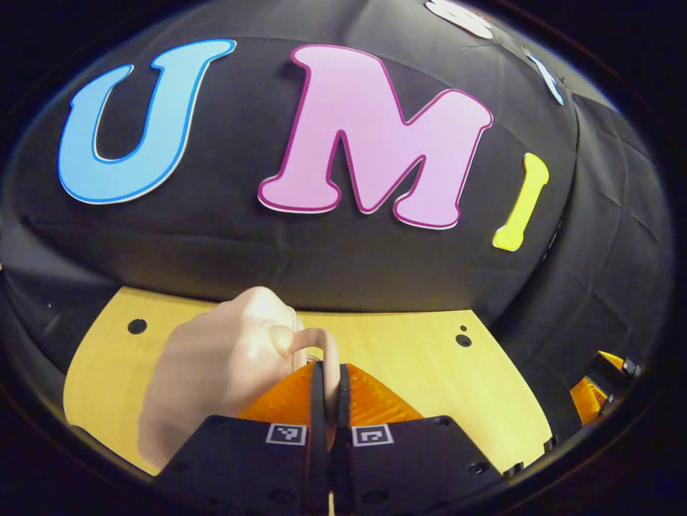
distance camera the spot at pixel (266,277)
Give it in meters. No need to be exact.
0.43 meters.
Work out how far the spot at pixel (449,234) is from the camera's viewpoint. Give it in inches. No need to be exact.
17 inches.
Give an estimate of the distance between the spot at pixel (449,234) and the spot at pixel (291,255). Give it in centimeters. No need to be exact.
32 centimeters.
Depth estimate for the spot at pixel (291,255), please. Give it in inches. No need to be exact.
16 inches.
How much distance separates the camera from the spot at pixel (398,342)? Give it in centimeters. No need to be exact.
55 centimeters.
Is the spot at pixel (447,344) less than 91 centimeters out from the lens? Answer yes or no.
Yes.
